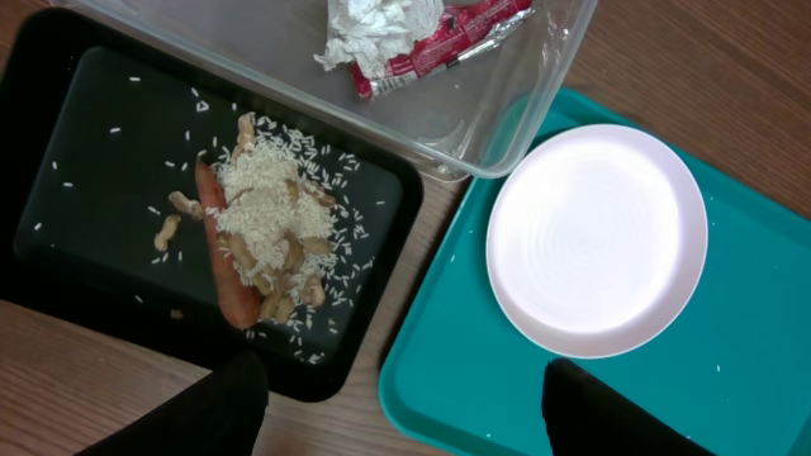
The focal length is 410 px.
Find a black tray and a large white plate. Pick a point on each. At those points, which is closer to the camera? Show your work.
Black tray: at (71, 96), depth ≈ 28.9 cm
Large white plate: at (598, 228), depth ≈ 34.0 cm
Compare the depths: 28.9 < 34.0
Closer: black tray
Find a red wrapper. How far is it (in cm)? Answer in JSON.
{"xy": [469, 20], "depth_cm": 28.9}
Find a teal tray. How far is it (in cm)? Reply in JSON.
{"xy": [719, 375], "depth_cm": 37.3}
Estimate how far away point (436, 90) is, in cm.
31.0
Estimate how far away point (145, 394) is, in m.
0.317
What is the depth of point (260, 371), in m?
0.093
